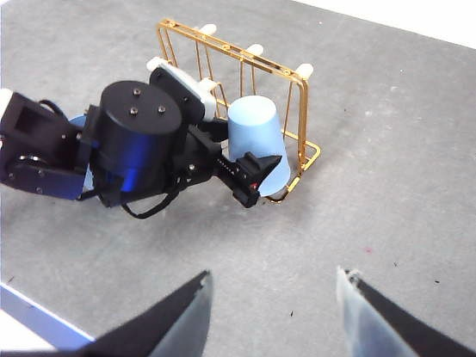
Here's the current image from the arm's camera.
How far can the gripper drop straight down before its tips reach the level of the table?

around 13.0 inches

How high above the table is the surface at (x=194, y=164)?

around 6.0 inches

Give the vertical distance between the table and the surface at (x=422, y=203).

around 0.0 inches

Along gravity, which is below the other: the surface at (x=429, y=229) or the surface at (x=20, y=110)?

the surface at (x=429, y=229)

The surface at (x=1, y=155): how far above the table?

around 8.9 inches

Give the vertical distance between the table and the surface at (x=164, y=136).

around 8.4 inches

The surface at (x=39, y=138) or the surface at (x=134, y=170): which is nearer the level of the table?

the surface at (x=134, y=170)

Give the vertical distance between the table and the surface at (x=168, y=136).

around 8.3 inches

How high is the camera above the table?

around 17.7 inches

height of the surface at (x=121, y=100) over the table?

around 9.3 inches

